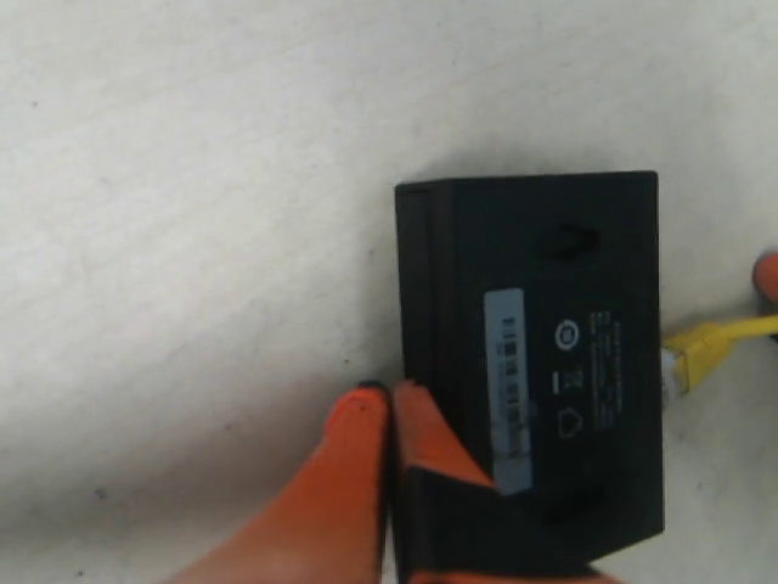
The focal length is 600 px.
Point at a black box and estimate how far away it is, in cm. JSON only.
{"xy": [530, 273], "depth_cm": 11.1}
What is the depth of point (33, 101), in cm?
9.8
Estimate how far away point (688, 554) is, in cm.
16.8
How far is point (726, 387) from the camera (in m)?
0.170
